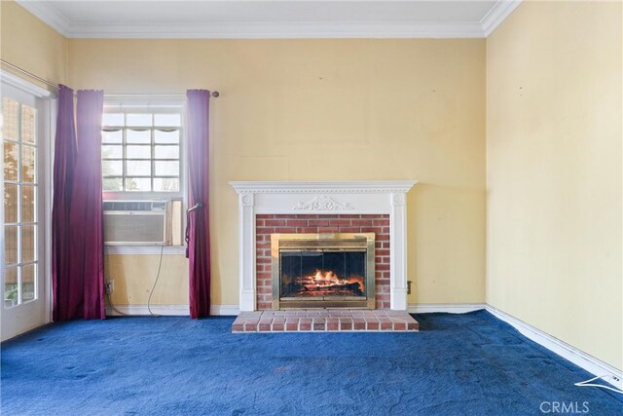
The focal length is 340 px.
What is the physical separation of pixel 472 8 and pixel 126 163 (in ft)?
11.1

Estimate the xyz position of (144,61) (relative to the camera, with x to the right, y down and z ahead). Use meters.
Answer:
(-1.55, -1.35, 3.17)

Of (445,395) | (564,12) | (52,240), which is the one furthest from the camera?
(52,240)

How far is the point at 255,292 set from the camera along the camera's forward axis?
3.10 metres

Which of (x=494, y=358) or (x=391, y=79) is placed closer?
(x=494, y=358)

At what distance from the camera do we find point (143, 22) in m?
3.08

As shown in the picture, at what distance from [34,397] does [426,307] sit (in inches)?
114

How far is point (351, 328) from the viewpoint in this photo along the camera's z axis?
276 centimetres

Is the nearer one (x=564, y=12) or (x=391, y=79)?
(x=564, y=12)

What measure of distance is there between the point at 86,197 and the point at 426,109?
3.20m

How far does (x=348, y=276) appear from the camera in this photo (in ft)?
10.3

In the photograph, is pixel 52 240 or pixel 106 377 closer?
pixel 106 377

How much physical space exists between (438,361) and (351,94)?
7.59 ft

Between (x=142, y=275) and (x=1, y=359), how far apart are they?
43.5 inches

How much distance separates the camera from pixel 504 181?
291 centimetres

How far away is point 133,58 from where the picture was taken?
10.4ft

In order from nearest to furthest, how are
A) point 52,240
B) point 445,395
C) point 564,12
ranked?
point 445,395, point 564,12, point 52,240

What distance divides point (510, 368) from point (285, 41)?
312 cm

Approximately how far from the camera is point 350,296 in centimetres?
312

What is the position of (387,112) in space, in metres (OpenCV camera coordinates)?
(0.71, -0.89, 3.18)

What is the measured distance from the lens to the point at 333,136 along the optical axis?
3.18 meters

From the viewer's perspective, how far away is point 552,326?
236 centimetres

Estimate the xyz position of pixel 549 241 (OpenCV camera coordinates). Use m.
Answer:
(1.66, 0.23, 2.38)
